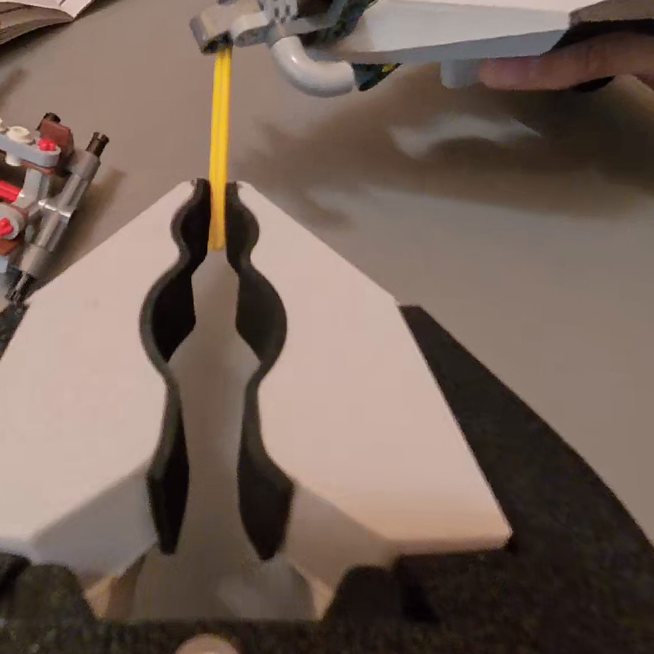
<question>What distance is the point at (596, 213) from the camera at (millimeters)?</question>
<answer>253 mm</answer>
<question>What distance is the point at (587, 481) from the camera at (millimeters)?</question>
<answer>80 mm</answer>
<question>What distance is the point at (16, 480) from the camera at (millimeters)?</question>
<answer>67 mm</answer>
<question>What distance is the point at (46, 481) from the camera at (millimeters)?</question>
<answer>67 mm</answer>
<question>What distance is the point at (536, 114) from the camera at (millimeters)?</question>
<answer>267 mm</answer>
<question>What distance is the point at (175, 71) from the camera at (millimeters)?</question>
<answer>210 mm</answer>
